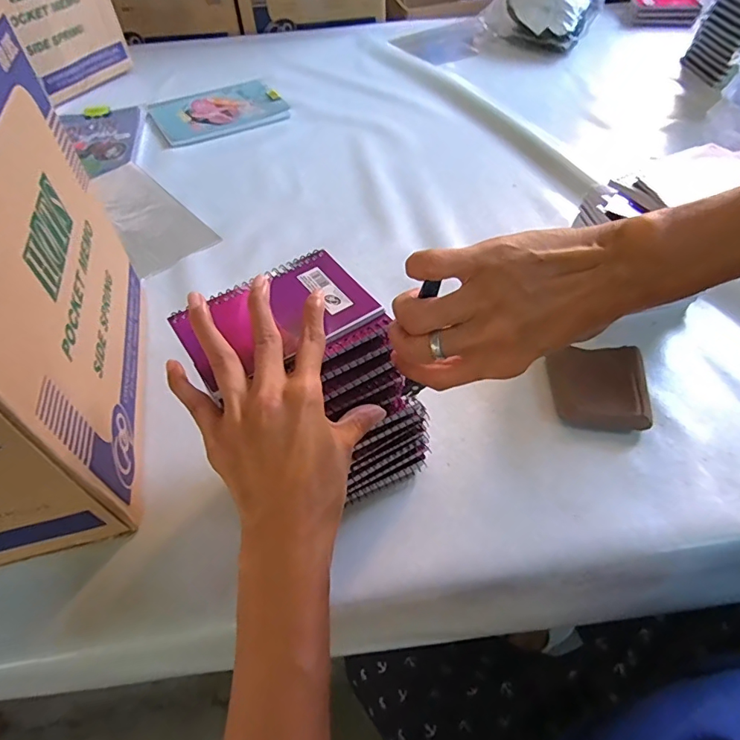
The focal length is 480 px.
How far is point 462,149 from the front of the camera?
0.77 meters

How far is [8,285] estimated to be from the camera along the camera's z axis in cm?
27.7

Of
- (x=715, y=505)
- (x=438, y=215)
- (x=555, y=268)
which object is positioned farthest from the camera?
(x=438, y=215)

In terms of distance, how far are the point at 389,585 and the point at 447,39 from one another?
46.96 inches

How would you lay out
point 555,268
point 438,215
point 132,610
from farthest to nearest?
point 438,215 > point 132,610 > point 555,268

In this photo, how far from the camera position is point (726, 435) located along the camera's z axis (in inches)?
16.91

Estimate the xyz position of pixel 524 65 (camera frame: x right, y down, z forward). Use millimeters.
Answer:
(322, -634, 995)

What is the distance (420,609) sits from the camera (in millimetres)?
364

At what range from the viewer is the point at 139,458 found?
1.373ft

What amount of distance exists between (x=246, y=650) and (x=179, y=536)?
201 millimetres

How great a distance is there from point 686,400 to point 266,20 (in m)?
1.23

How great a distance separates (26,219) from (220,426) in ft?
0.64

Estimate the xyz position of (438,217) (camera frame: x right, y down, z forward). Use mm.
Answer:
(95, -210, 658)

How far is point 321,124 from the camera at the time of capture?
84.2 cm

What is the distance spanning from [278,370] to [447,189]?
0.52 meters

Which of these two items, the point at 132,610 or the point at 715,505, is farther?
the point at 715,505

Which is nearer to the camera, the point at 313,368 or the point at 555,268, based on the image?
the point at 555,268

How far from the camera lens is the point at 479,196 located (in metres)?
0.69

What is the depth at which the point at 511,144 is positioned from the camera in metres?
0.78

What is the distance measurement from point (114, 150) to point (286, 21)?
64.3 cm

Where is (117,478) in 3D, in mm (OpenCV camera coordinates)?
(-194, 83, 367)

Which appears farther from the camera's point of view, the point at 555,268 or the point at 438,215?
the point at 438,215

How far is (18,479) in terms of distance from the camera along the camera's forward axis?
0.29 m
